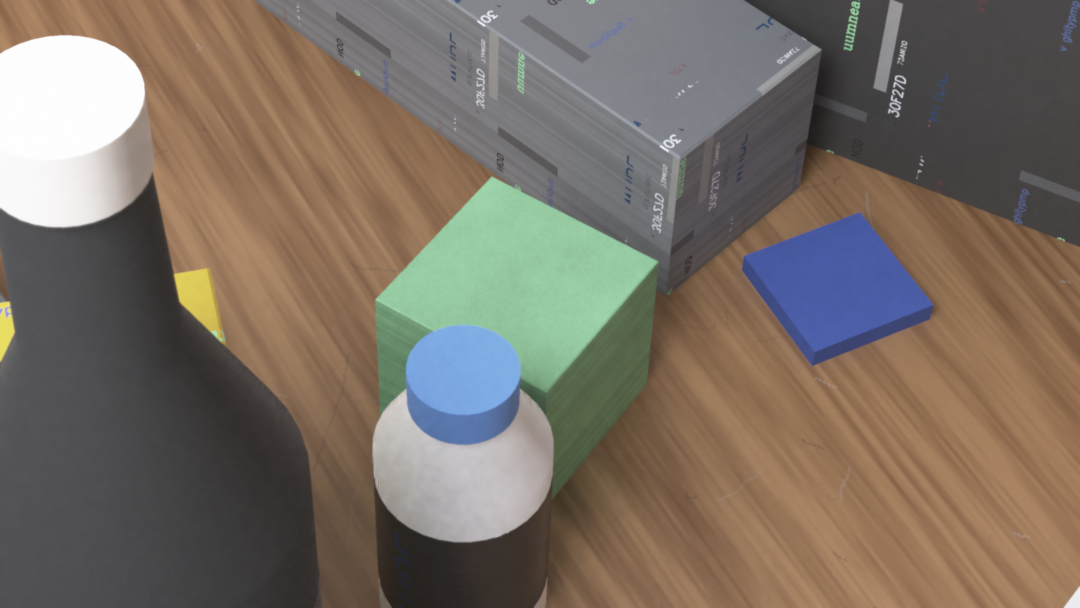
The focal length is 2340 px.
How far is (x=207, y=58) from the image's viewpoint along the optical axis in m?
0.838

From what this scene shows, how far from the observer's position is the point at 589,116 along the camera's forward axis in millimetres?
743

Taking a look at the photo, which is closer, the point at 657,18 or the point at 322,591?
the point at 322,591

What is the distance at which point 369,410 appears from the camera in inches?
29.07

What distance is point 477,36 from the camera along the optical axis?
76.3cm

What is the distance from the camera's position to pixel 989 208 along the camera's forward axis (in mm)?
797

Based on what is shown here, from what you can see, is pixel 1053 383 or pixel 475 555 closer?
pixel 475 555

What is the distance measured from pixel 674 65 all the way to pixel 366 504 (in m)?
0.170

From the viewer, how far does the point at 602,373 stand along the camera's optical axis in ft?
2.308

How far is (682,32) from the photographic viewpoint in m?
0.756

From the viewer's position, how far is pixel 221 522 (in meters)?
0.465

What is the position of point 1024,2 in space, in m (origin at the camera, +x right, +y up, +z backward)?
(0.151, 0.094, -0.728)

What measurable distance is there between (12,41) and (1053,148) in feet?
1.207

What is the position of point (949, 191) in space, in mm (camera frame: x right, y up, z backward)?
(140, 38, -801)

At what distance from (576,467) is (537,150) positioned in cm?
11.5

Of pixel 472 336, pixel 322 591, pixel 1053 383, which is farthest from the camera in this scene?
pixel 1053 383

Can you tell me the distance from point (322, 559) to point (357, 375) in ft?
0.232
